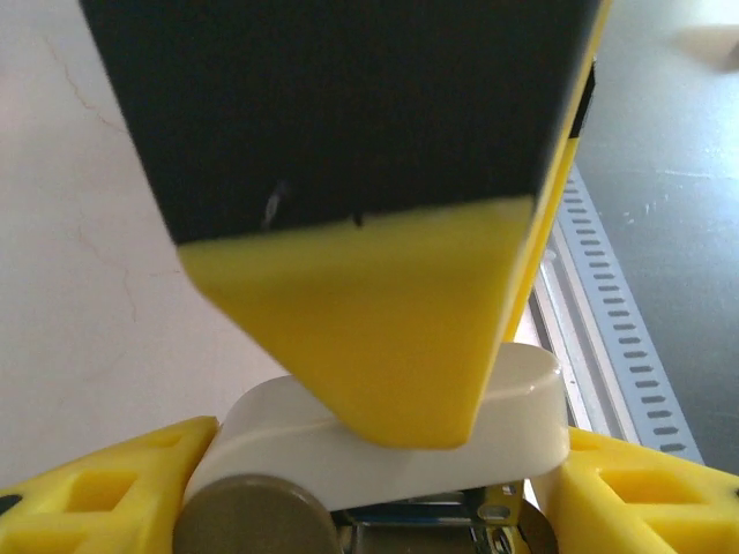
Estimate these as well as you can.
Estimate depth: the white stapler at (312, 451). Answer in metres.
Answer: 0.066 metres
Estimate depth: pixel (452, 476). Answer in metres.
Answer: 0.068 metres
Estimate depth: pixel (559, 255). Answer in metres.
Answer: 0.365 metres
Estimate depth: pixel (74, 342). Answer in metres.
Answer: 0.291 metres
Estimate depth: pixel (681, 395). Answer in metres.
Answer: 0.325 metres
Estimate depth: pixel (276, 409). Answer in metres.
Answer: 0.073 metres
